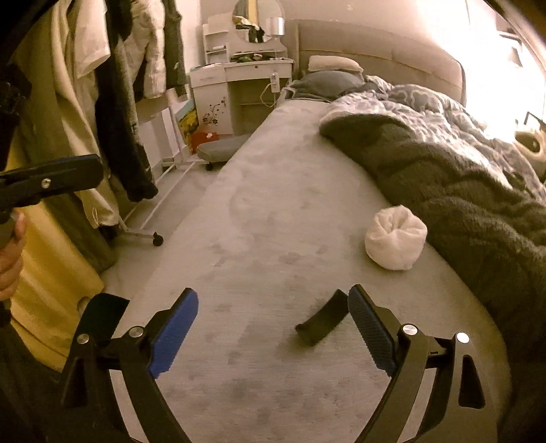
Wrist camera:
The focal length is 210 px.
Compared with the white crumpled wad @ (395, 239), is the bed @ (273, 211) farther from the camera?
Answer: yes
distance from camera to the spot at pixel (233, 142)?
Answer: approx. 132.0 centimetres
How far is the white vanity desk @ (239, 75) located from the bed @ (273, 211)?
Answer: approx. 143.6 centimetres
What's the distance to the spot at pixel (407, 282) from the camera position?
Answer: approx. 17.6 centimetres
